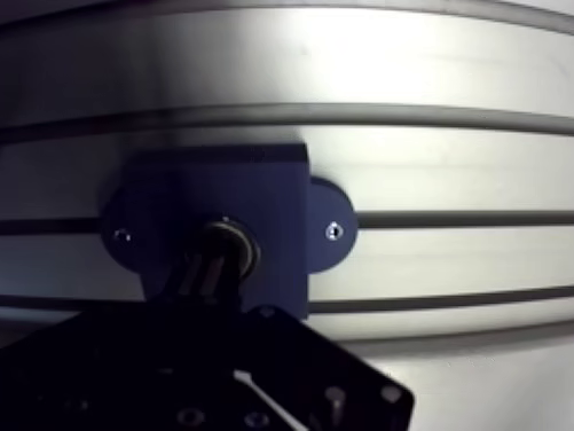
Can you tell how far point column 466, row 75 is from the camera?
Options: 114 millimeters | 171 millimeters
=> 171 millimeters
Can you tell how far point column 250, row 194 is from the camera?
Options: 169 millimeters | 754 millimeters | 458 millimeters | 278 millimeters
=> 169 millimeters
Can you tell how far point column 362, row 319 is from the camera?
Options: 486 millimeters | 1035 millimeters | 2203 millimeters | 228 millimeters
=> 228 millimeters
